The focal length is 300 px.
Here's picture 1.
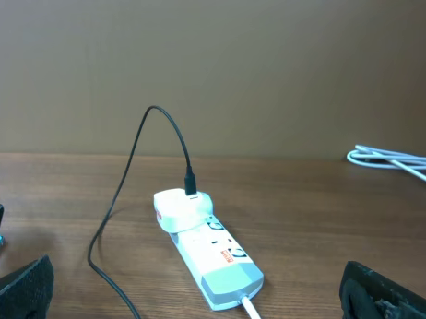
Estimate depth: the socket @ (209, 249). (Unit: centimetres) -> 34.4
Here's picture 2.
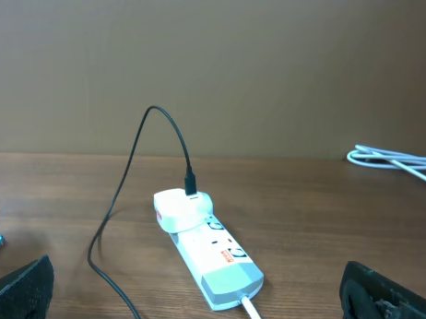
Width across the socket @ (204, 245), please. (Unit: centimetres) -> 6.5
